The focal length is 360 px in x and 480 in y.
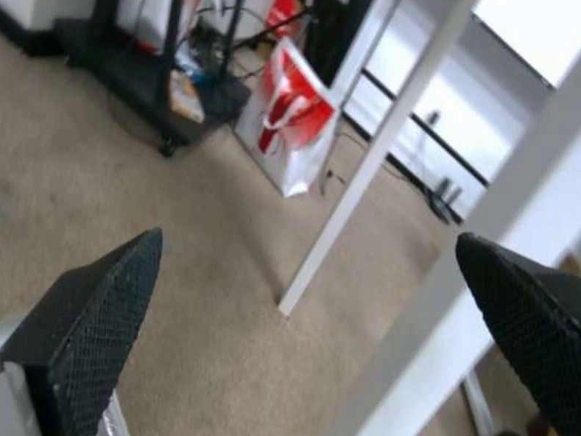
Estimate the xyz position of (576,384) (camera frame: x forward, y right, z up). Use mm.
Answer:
(77, 61, -26)

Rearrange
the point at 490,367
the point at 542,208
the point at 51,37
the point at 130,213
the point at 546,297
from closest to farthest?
the point at 546,297
the point at 542,208
the point at 130,213
the point at 51,37
the point at 490,367

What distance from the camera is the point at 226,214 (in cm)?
96.8

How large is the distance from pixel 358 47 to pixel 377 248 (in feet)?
5.215

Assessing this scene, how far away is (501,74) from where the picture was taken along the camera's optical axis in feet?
8.543

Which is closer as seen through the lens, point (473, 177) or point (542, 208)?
point (542, 208)

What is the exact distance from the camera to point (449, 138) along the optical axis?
109.58 inches

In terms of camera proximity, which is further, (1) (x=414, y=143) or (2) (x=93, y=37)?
(1) (x=414, y=143)

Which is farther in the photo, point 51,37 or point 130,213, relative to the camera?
point 51,37

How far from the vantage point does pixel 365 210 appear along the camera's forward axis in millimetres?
1722

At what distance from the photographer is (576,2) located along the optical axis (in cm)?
210.8

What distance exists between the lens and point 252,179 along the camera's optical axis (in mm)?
1203

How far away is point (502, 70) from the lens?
8.518 feet

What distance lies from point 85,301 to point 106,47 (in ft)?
3.597

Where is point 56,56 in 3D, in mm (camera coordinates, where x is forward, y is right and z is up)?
(959, -643, 333)

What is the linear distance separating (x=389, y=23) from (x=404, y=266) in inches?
65.09

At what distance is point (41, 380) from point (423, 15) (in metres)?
2.926

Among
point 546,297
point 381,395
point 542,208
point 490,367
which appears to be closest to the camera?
point 546,297

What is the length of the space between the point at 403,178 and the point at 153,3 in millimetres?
2201

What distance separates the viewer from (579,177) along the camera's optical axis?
0.150 metres

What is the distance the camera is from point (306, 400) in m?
0.692

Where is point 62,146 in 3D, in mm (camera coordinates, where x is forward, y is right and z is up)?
(749, -488, 114)

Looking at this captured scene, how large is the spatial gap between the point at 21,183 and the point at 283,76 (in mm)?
823
